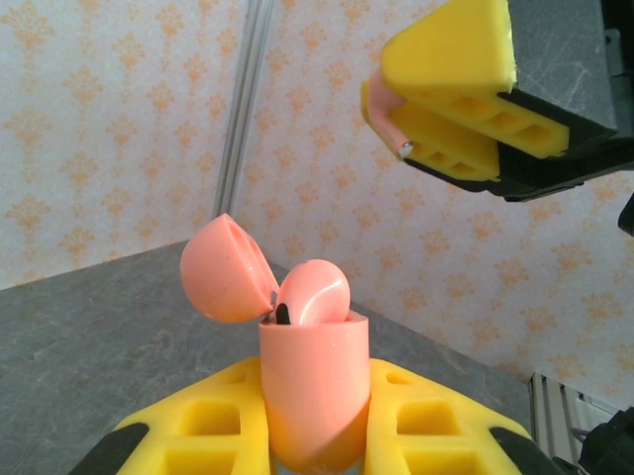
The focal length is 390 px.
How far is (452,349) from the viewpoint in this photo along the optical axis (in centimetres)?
69.3

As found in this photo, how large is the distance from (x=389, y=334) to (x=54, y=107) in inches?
24.72

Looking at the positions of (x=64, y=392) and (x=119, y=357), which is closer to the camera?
(x=64, y=392)

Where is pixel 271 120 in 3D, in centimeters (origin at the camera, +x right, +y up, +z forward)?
(-8.7, 25.5, 83.9)

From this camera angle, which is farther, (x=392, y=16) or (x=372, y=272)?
(x=372, y=272)

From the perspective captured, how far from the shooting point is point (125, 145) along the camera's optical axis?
65.7 centimetres

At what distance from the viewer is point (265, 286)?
76 mm

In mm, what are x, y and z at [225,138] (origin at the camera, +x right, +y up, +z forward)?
(-194, 224, 868)

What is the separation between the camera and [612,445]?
0.358m

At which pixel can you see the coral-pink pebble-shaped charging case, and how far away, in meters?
[312, 396], 0.064 meters

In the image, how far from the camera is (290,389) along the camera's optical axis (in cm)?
6.5

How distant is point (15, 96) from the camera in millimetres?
495

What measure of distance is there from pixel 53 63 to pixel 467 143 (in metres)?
0.583

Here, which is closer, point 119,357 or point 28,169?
point 119,357

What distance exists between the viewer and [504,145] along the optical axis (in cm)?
15.6

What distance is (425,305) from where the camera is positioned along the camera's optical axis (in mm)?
760

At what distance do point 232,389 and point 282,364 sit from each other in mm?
14

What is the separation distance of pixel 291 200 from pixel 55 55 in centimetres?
48.0
